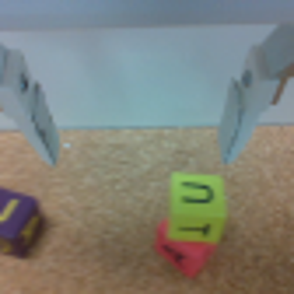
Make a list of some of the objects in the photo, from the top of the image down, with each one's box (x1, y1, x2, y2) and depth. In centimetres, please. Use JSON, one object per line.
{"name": "green letter cube", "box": [168, 172, 228, 242], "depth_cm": 23.3}
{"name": "purple letter cube", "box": [0, 189, 42, 256], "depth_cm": 26.7}
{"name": "red letter cube", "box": [154, 220, 217, 276], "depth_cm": 26.2}

